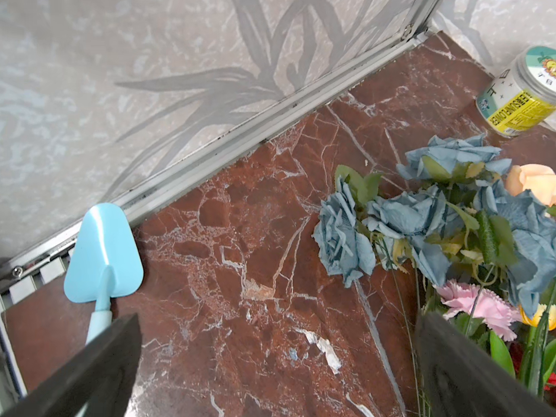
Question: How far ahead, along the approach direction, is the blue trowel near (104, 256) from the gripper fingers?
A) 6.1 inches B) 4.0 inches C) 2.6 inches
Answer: A

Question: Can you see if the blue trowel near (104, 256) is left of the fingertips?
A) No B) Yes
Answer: B

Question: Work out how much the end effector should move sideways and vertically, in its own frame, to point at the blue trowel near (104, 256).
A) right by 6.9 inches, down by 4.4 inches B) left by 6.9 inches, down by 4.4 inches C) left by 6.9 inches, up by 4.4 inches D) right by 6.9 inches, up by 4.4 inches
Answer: B

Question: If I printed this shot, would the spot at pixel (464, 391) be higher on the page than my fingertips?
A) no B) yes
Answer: A

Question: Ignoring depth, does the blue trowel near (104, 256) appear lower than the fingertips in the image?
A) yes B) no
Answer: B

